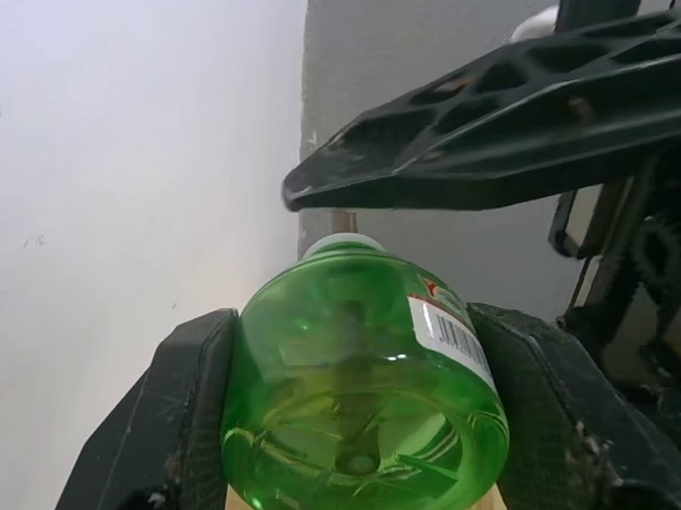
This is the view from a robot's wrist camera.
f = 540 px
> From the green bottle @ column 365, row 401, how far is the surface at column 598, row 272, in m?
Approximately 0.074 m.
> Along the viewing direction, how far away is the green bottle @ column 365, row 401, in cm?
Approximately 7.4 cm.
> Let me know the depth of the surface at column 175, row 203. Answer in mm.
Approximately 360 mm.
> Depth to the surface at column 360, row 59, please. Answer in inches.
Approximately 23.2 in.
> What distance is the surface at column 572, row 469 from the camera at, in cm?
Approximately 6.4 cm.
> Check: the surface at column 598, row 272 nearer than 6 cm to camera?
No.
